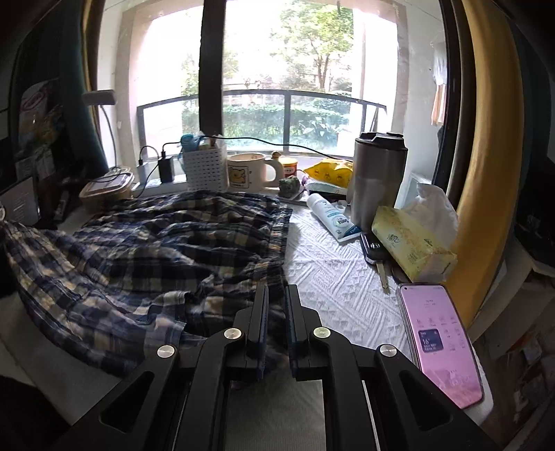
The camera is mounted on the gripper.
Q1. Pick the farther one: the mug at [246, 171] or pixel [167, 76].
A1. pixel [167, 76]

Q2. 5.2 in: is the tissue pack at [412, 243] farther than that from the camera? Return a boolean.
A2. true

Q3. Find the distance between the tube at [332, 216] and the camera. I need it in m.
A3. 0.347 m

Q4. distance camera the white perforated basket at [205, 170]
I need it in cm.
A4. 44.8 cm

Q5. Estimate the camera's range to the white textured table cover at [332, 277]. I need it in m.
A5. 0.258 m

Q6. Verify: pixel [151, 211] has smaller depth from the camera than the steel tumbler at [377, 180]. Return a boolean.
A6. false

